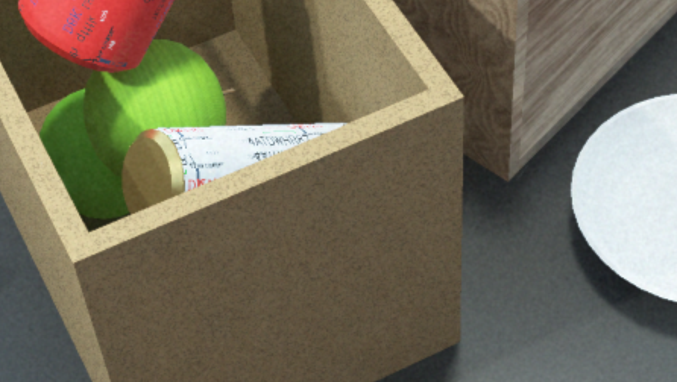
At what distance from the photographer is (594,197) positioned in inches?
39.22

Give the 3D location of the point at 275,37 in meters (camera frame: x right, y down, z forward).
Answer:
(-0.039, -0.096, 1.023)

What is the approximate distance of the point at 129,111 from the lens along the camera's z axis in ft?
2.932

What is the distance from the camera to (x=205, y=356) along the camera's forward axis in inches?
33.21

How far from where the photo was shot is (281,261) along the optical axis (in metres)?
0.813

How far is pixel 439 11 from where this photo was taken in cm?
95.8

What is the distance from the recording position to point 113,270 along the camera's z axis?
75.5cm

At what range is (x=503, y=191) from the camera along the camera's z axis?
102.4 centimetres

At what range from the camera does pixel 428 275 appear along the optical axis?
888 mm

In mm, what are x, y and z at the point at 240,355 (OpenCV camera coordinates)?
(-51, 86, 858)

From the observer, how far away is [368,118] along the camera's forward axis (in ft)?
2.556

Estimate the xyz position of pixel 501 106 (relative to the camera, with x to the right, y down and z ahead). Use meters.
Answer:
(0.097, -0.050, 0.978)
